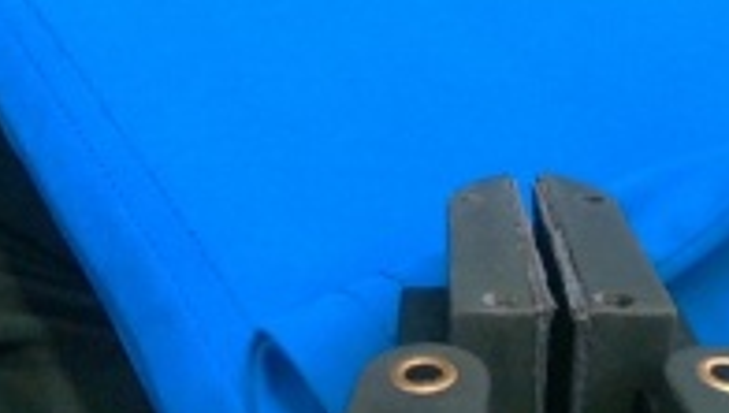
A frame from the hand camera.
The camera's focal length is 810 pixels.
Let me know the depth of point 161,117.
Answer:
16.6 centimetres
Let me know the depth of point 559,180.
Answer:
10.8 centimetres
Let me know the depth of point 585,306.
Answer:
7.4 centimetres
Let me know the depth of point 410,403.
Answer:
6.7 centimetres
Let me know the depth of point 288,120.
Answer:
16.2 centimetres
Let me know the depth of point 50,336.
Answer:
22.7 centimetres
what is distance between point 50,336 and point 161,117
Answer:
9.2 centimetres
Between point 288,120 and point 611,9, what's the distance?
Answer:
7.2 centimetres
